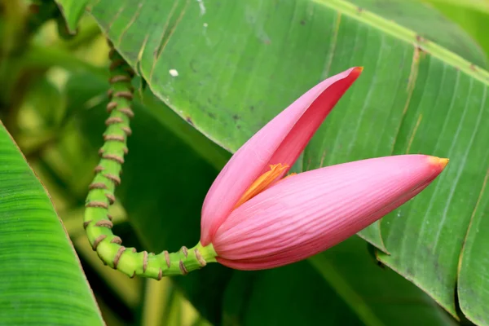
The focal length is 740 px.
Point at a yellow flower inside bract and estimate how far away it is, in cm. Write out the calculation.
Pixel: (263, 182)
Endpoints: (235, 205), (285, 164)
Size in the image = √((285 − 235)² + (205 − 164)²) = 65 px
Real size ≈ 3.6 cm
Distance = focal length × real size / size in the image = 740 × 3.6 / 65 = 41.0 cm
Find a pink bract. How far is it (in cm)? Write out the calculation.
Pixel: (303, 194)
Endpoints: (200, 235), (447, 160)
Size in the image = √((447 − 200)² + (235 − 160)²) = 258 px
Real size ≈ 13.6 cm
Distance = focal length × real size / size in the image = 740 × 13.6 / 258 = 39.0 cm
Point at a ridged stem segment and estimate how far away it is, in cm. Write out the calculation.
Pixel: (107, 198)
Endpoints: (111, 45), (145, 276)
Size in the image = √((145 − 111)² + (276 − 45)²) = 233 px
Real size ≈ 13.5 cm
Distance = focal length × real size / size in the image = 740 × 13.5 / 233 = 42.9 cm
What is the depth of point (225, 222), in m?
0.40
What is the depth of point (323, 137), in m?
0.50
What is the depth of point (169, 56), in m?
0.49
